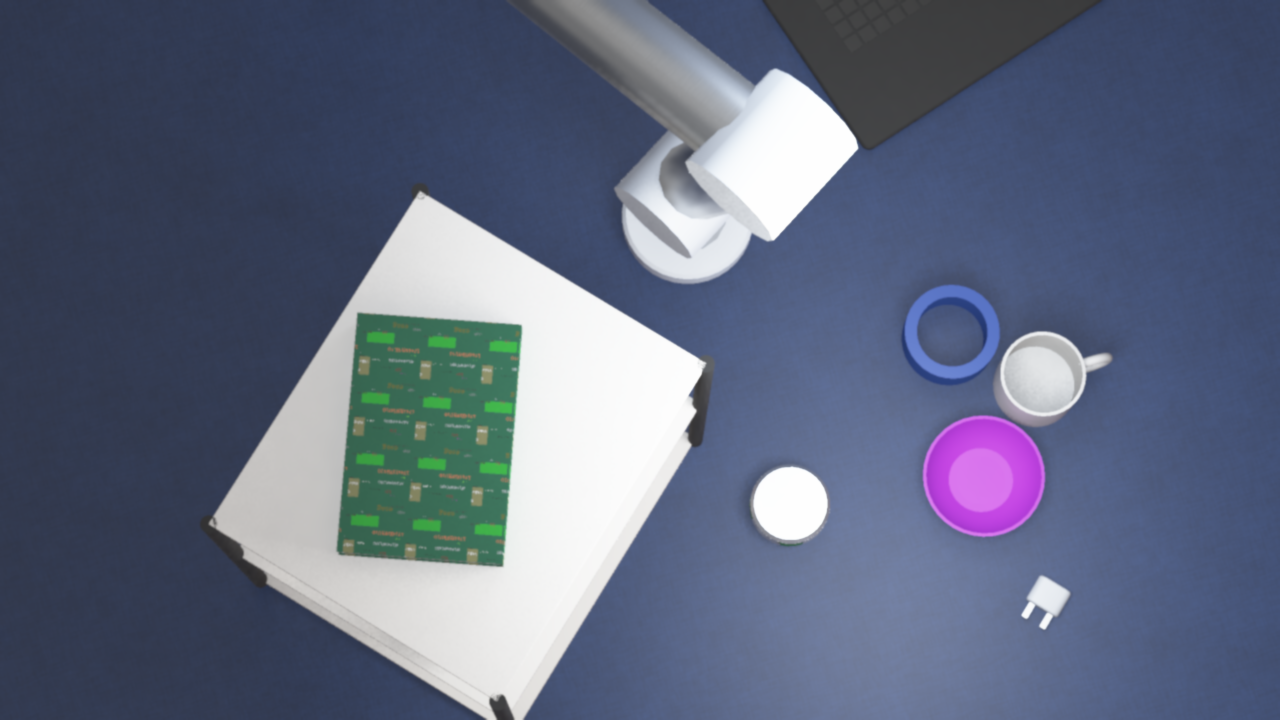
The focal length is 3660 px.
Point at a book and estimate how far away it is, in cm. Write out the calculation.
Position in the image: (429, 439)
Edges: (419, 560), (439, 318)
Size in the image = sqrt((439 - 419)^2 + (560 - 318)^2) = 243 px
Actual size ≈ 22.8 cm
Distance = focal length * actual size / size in the image = 3660 * 22.8 / 243 = 343.4 cm
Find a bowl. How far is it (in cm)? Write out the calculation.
Position in the image: (983, 476)
Edges: (941, 433), (1026, 518)
Size in the image = sqrt((1026 - 941)^2 + (518 - 433)^2) = 120 px
Actual size ≈ 12.8 cm
Distance = focal length * actual size / size in the image = 3660 * 12.8 / 120 = 390.4 cm
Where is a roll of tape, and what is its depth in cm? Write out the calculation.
Position in the image: (965, 302)
Edges: (922, 376), (978, 293)
Size in the image = sqrt((978 - 922)^2 + (376 - 293)^2) = 100 px
Actual size ≈ 10.9 cm
Distance = focal length * actual size / size in the image = 3660 * 10.9 / 100 = 398.9 cm
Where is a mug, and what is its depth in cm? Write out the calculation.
Position in the image: (1042, 378)
Edges: (1007, 415), (1070, 342)
Size in the image = sqrt((1070 - 1007)^2 + (415 - 342)^2) = 96 px
Actual size ≈ 10.4 cm
Distance = focal length * actual size / size in the image = 3660 * 10.4 / 96 = 396.5 cm
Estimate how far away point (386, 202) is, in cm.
398.6
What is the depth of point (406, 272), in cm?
346.1
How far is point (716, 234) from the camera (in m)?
3.916
